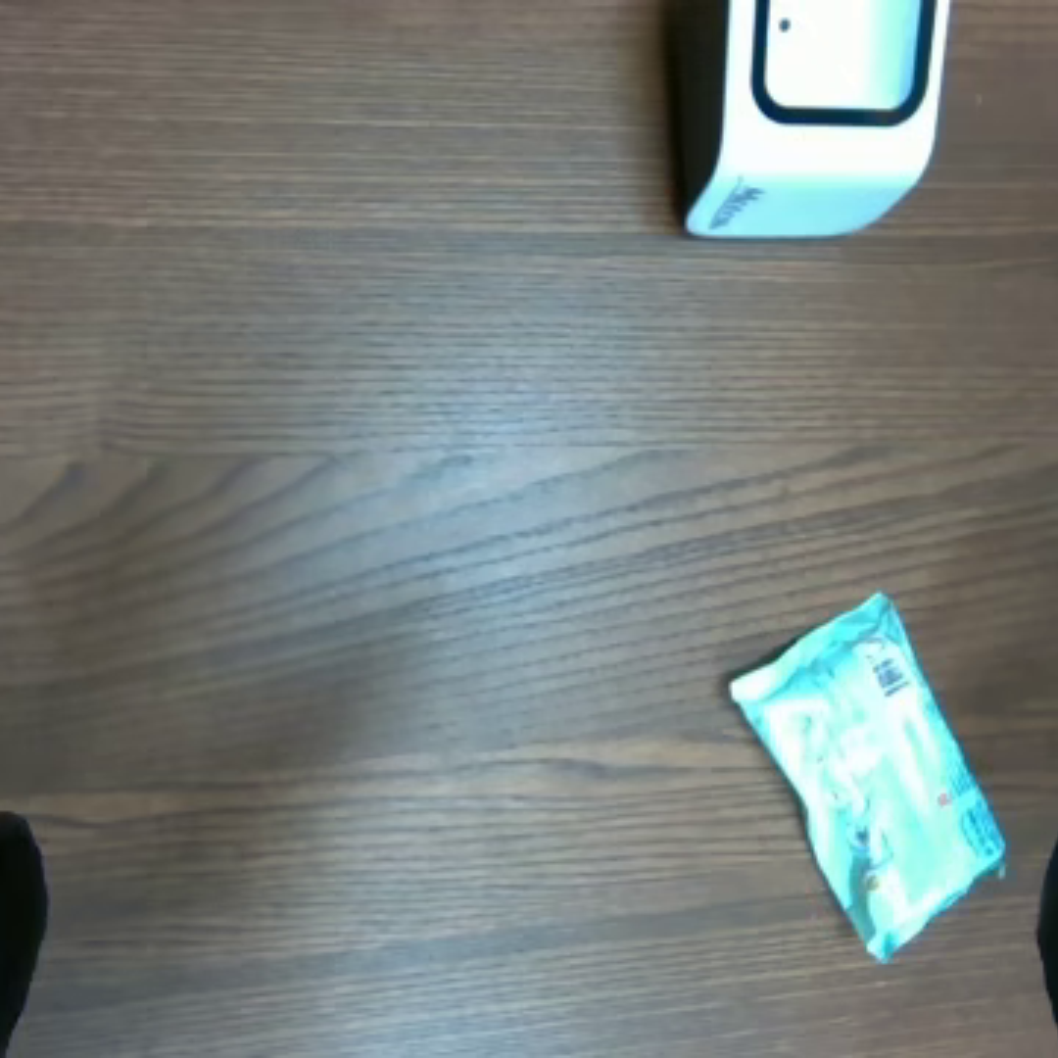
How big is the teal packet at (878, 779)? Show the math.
True size ≈ 13.6 cm
Opposite edges: (806, 637), (943, 907)
Size in pixels = √((943 - 806)² + (907 - 637)²) = 303 px
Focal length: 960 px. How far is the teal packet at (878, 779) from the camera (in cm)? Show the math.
Distance = focal length × true size / size in pixels = 960 × 13.6 / 303 = 43.1 cm
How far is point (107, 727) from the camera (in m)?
0.355
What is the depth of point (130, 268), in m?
0.363
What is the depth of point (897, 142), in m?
0.361
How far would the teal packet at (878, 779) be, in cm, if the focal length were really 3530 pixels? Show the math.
Distance = focal length × true size / size in pixels = 3530 × 13.6 / 303 = 158.4 cm
